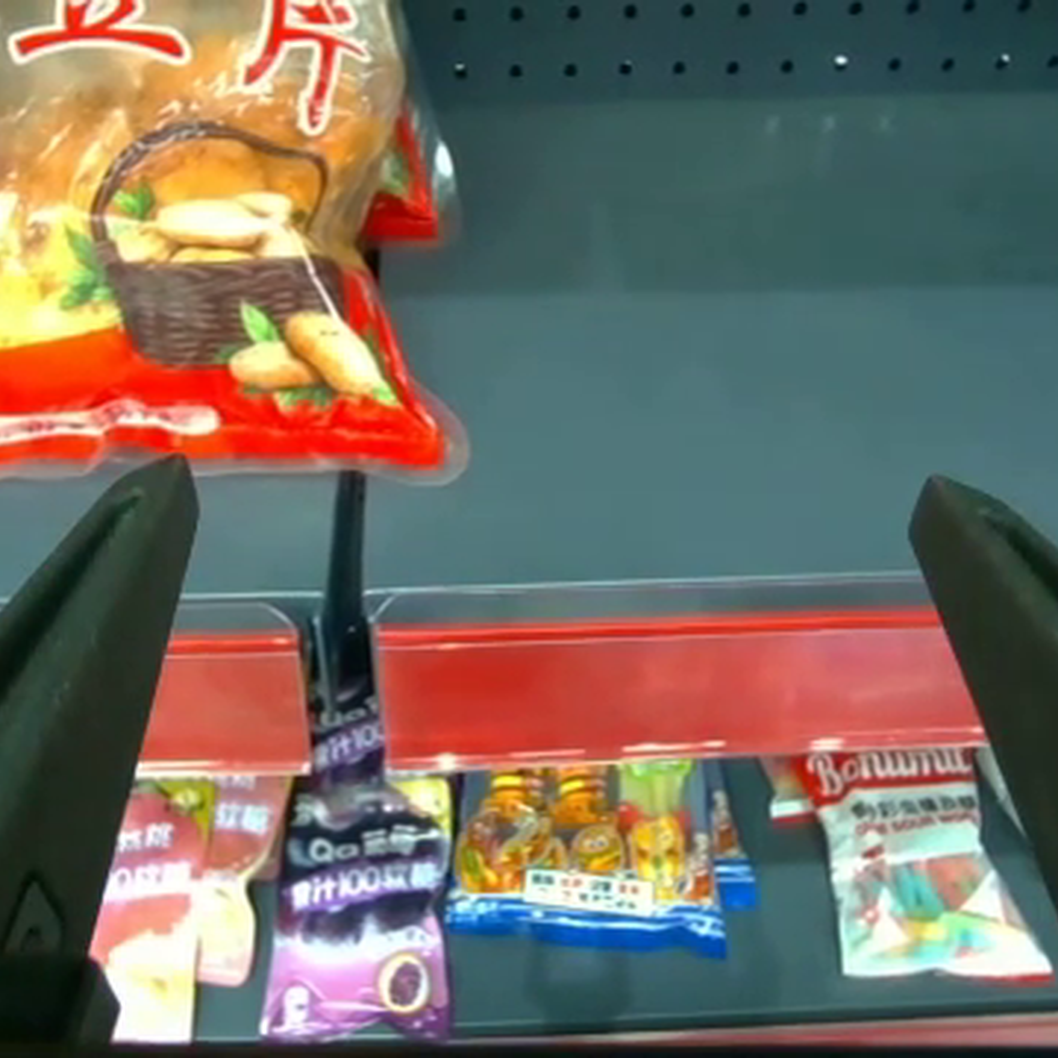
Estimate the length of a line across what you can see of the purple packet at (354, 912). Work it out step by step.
Physical size ≈ 10.2 cm
Edges: (277, 912), (436, 912)
Size in pixels = 436 - 277 = 159 px
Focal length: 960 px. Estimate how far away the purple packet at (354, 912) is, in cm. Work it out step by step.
Depth = focal length · physical size / size in pixels = 960 · 10.2 / 159 = 61.6 cm
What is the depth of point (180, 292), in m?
0.254
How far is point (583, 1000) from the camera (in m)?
0.550
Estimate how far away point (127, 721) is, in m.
0.102
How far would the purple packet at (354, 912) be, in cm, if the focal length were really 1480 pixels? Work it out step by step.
Depth = focal length · physical size / size in pixels = 1480 · 10.2 / 159 = 94.9 cm
